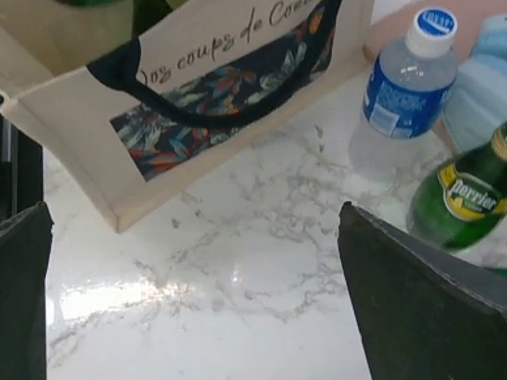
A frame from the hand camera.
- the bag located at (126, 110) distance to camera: 41.2 centimetres
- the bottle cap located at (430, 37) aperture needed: 2.9 centimetres
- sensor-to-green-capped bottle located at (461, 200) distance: 38.6 centimetres
